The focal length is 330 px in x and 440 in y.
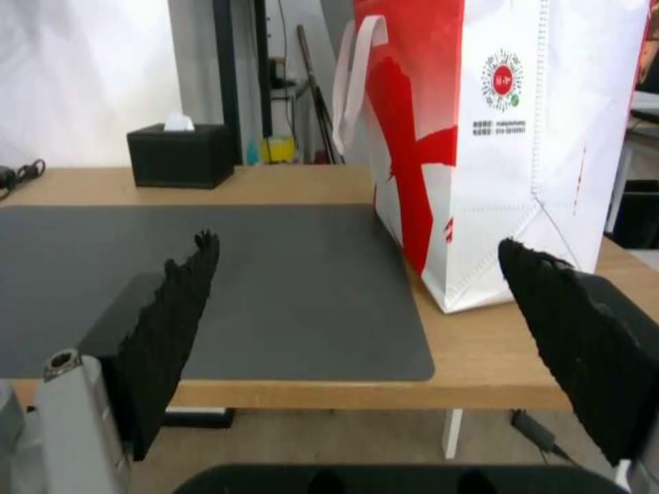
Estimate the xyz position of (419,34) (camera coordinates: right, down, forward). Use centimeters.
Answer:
(9.4, -16.9, 34.8)

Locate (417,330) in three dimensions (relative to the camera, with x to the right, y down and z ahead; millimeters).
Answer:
(102, 72, 390)

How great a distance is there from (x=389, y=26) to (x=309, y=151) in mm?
2811

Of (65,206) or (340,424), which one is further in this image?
(340,424)

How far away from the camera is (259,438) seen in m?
1.23

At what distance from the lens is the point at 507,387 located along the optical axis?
332mm

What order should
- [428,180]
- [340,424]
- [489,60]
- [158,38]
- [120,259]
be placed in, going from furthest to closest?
[340,424], [158,38], [120,259], [428,180], [489,60]

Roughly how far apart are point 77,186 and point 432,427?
1265 millimetres

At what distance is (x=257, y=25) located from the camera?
1.40 metres

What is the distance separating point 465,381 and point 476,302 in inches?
3.62

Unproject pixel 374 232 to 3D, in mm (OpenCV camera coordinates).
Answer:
(77, -21, 580)

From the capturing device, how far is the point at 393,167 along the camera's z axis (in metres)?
0.42

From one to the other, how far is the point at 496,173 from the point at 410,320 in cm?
15.8

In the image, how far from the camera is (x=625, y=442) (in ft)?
0.26

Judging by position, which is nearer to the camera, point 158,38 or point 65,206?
point 65,206

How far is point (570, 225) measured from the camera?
1.276ft

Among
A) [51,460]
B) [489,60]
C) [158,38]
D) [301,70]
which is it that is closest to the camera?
[51,460]

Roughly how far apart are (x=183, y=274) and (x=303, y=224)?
1.680 ft

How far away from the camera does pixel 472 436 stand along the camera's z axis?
120.1cm

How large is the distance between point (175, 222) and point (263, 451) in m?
0.82

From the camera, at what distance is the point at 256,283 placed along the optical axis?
1.527 feet

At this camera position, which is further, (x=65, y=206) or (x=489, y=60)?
(x=65, y=206)

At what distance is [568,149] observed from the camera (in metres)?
0.36
